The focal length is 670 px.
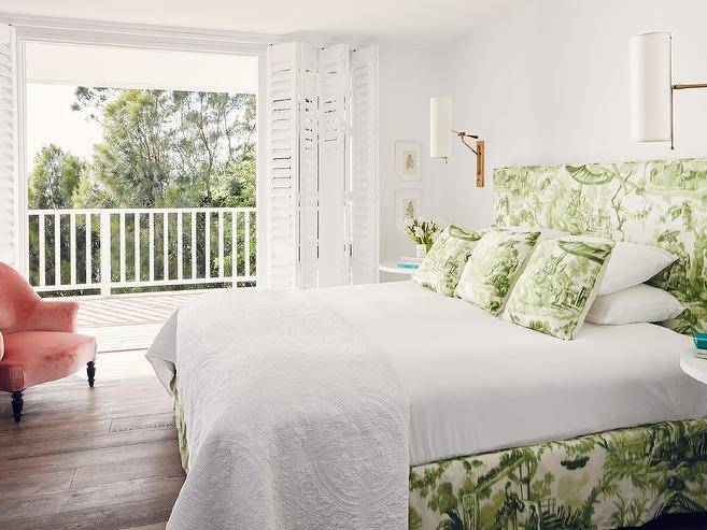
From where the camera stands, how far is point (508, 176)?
4.44 meters

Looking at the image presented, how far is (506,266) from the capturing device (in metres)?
3.14

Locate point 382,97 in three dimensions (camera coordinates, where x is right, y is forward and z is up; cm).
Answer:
(24, 553, 139)

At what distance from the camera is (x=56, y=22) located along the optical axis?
15.4 ft

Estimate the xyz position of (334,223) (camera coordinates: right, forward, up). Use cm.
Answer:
(-16, 534, 34)

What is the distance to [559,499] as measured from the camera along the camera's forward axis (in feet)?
7.25

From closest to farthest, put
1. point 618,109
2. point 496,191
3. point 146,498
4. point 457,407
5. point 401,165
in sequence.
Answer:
1. point 457,407
2. point 146,498
3. point 618,109
4. point 496,191
5. point 401,165

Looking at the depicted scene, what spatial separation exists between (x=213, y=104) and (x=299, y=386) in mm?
7695

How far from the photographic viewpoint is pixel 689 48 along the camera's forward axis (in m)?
3.03

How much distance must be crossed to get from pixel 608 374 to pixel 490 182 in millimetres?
2762

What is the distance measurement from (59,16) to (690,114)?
4.07 meters

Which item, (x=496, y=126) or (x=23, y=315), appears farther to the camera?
(x=496, y=126)

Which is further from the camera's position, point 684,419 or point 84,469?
point 84,469

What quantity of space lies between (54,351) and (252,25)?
270cm

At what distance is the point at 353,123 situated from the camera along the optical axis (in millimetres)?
5328

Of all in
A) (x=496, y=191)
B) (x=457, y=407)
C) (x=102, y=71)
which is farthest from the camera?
(x=102, y=71)

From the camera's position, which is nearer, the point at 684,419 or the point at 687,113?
the point at 684,419

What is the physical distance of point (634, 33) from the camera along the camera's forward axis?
11.1 ft

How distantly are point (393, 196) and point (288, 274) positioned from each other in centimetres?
111

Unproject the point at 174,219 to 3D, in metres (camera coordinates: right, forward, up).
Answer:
(-2.06, 7.71, 0.52)

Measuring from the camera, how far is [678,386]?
2382 mm

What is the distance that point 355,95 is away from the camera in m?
5.36

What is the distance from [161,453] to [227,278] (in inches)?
190
